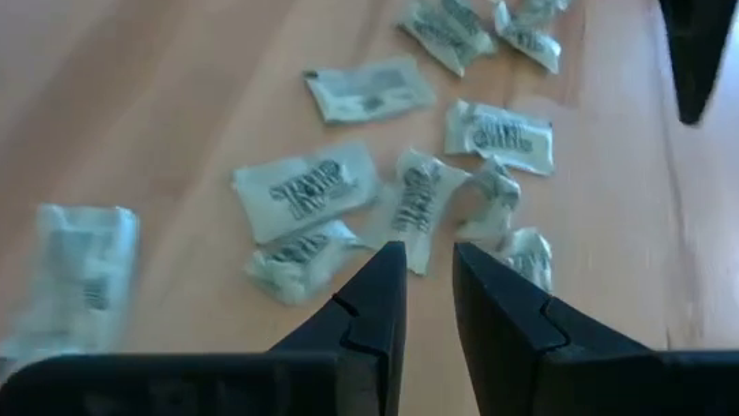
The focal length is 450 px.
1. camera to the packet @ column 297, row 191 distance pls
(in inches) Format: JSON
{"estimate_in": 7.5}
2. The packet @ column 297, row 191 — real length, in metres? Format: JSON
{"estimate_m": 0.060}
